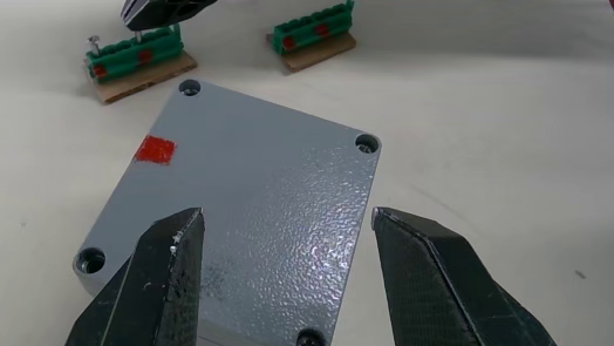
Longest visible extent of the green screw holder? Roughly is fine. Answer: 48 millimeters.
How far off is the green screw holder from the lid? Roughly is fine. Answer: 122 millimeters.
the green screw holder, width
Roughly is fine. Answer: 15 millimeters.
